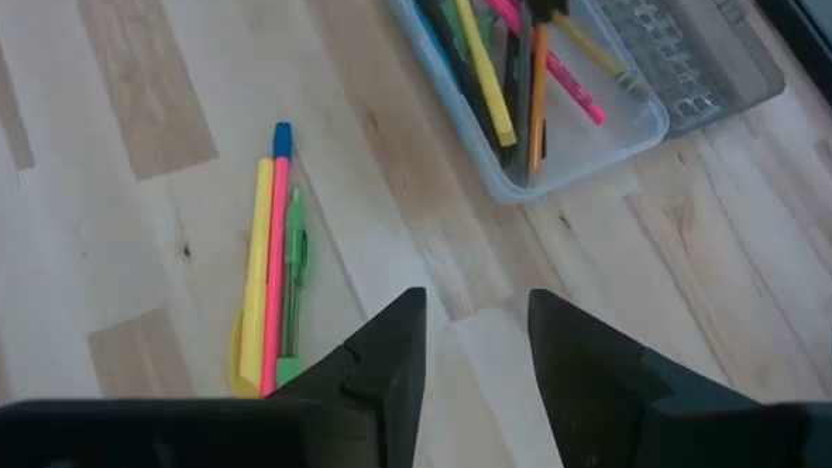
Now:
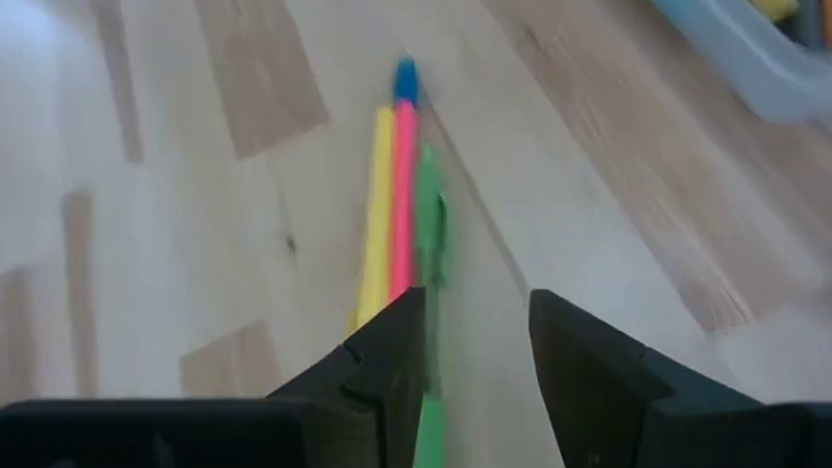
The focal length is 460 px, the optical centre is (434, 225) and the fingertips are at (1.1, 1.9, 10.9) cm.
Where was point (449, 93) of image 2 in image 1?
[312, 150]
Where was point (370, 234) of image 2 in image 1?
[252, 250]
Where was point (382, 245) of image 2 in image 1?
[262, 259]
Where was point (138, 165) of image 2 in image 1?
[29, 173]
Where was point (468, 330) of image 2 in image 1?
[317, 316]
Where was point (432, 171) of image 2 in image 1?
[299, 209]
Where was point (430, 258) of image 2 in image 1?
[296, 270]
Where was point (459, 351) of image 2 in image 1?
[310, 330]
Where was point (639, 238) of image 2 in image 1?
[422, 263]
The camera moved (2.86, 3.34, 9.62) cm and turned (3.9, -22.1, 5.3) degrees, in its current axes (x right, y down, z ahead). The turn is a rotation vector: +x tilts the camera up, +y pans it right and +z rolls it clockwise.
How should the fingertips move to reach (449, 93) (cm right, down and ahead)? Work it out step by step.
In image 1: (312, 150)
Lens distortion: small
With the camera's turn undone = (312, 150) rotated by (-3.9, 22.1, -5.3) degrees = (488, 187)
Disparity in y = 187 - 93 = 94 px
Pixels from centre = 187 - 225 = -38 px
Depth = (focal length * move down - pixels from centre * move ahead) / disparity = (460 * 3.34 - (-38) * 9.62) / 94 = (1536.4 - (-365.56)) / 94 = 1901.96 / 94 = 20.2 cm
Right of the camera = (x - centre x) * depth / focal length = (449 - 434) * 20.2 / 460 = 0.7 cm
Down from the camera = (y - centre y) * depth / focal length = (93 - 225) * 20.2 / 460 = -5.8 cm
Offset = (right, down, depth) - fingertips = (0.7, -5.8, 20.2) - (1.1, 1.9, 10.9) = (-0.4, -7.7, 9.3) cm
Would closing now pinch that exact spot? no
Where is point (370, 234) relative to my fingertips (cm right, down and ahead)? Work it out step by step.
In image 1: (252, 250)
Lens distortion: small
With the camera's turn undone = (252, 250) rotated by (-3.9, 22.1, -5.3) degrees = (442, 287)
Disparity in x = 442 - 370 = 72 px
Pixels from centre = 442 - 434 = 8 px
Depth = (focal length * move right - pixels from centre * move ahead) / disparity = (460 * 2.86 - 8 * 9.62) / 72 = (1315.6 - 76.96) / 72 = 1238.64 / 72 = 17.2 cm
Right of the camera = (x - centre x) * depth / focal length = (370 - 434) * 17.2 / 460 = -2.4 cm
Down from the camera = (y - centre y) * depth / focal length = (234 - 225) * 17.2 / 460 = 0.3 cm
Offset = (right, down, depth) - fingertips = (-2.4, 0.3, 17.2) - (1.1, 1.9, 10.9) = (-3.5, -1.6, 6.3) cm
Would closing now pinch that exact spot? no
